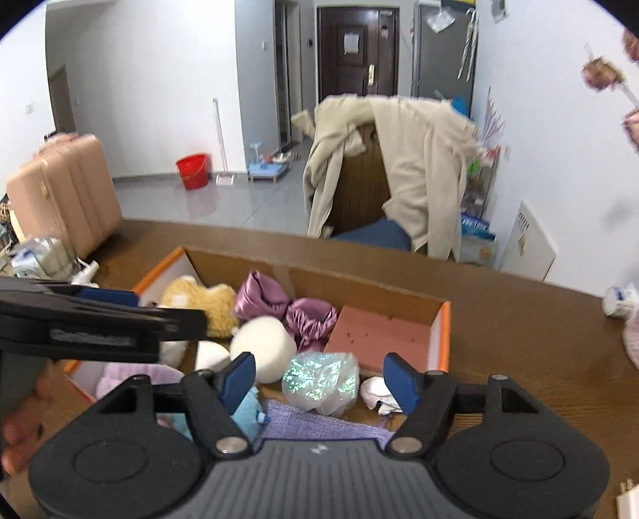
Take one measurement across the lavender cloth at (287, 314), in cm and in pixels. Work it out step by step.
Actual size: about 10.5 cm
Opposite edges: (238, 291), (329, 335)
Apparent size = sqrt((329 - 238)^2 + (335 - 291)^2) = 101 px
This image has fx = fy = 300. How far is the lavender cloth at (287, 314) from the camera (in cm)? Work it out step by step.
Distance = focal length * actual size / apparent size = 300 * 10.5 / 101 = 31.2 cm
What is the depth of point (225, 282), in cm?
36.5
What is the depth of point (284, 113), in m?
3.090
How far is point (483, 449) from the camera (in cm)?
5.0
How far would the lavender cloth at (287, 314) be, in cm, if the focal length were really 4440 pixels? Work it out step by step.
Distance = focal length * actual size / apparent size = 4440 * 10.5 / 101 = 461.6 cm
